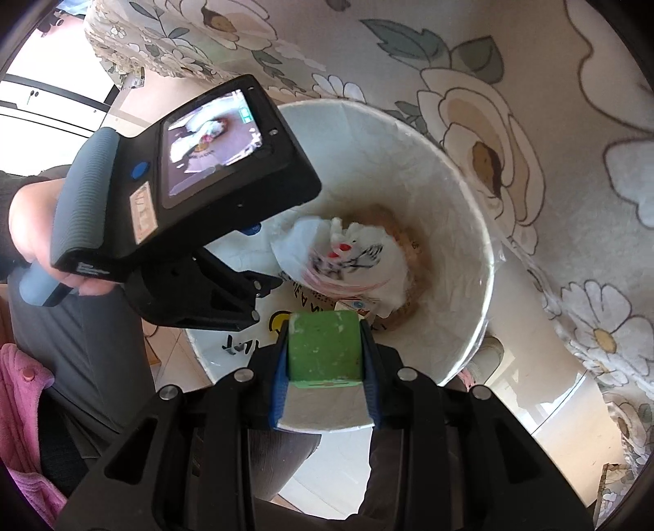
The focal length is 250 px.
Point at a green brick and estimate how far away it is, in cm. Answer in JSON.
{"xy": [325, 356], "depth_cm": 9.4}
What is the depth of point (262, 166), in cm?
7.5
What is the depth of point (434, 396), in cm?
6.3
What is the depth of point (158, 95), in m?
0.77
